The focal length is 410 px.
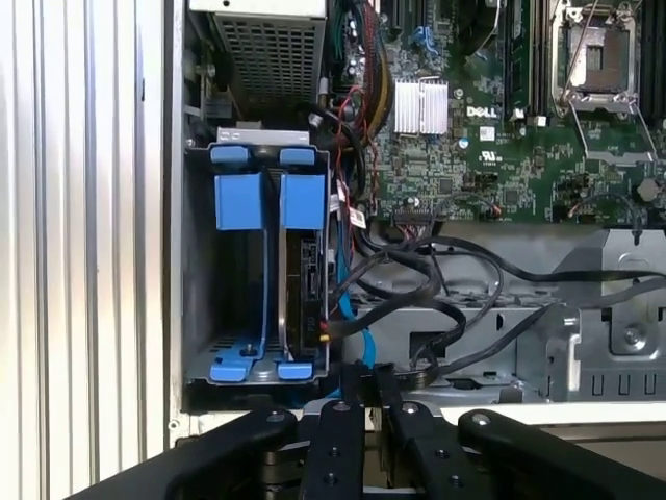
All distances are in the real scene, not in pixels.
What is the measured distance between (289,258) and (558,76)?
305 mm

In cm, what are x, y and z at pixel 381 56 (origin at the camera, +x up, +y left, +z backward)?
(13.1, -3.2, -27.0)

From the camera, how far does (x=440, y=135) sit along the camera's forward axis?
34.6 centimetres

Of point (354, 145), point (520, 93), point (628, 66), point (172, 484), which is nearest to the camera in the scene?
point (172, 484)

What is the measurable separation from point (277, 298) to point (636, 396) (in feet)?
0.834

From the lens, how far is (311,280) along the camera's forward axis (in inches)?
8.14

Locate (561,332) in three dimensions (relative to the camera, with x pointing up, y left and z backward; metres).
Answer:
(-0.042, -0.124, -0.221)

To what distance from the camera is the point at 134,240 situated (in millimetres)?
340

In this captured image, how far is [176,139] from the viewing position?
0.604 ft

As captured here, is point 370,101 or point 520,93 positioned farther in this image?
point 520,93

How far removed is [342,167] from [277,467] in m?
0.221

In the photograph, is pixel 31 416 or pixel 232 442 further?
pixel 31 416

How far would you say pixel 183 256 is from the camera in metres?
0.192

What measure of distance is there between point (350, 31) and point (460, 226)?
0.601ft

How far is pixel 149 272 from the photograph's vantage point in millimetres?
341

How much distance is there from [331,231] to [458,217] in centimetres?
13.6

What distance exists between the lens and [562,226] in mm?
370

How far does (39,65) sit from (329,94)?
0.237 m

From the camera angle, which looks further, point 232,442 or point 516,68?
point 516,68

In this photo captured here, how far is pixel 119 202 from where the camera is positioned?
0.339m

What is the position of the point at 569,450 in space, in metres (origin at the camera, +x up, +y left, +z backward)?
(-0.043, -0.053, -0.091)

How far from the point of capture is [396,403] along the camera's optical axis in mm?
126

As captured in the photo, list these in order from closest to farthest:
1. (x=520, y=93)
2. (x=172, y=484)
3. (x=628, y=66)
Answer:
(x=172, y=484)
(x=520, y=93)
(x=628, y=66)
